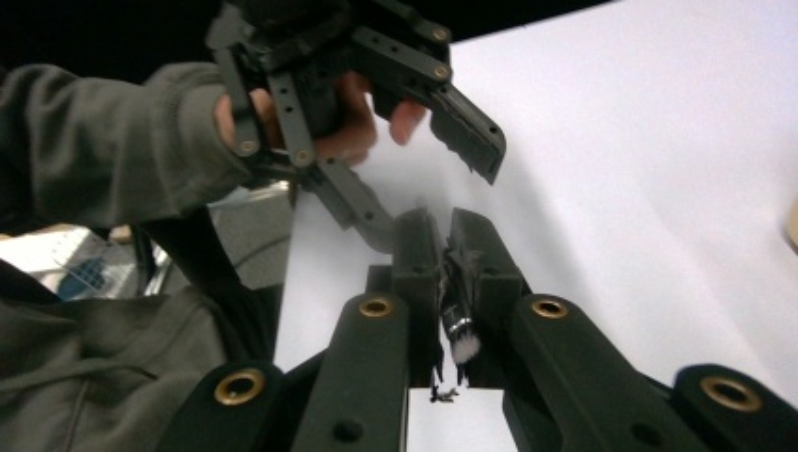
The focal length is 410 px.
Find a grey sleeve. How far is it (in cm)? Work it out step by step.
Pixel: (117, 155)
Edges: (124, 84), (125, 223)
Span in pixels = √((125 − 124)² + (223 − 84)²) = 139 px
True span ≈ 10.1 cm
Distance = focal length × true span ÷ span in pixels = 410 × 10.1 ÷ 139 = 29.8 cm
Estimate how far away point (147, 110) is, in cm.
26.5
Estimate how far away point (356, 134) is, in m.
0.223
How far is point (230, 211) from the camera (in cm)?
154.6
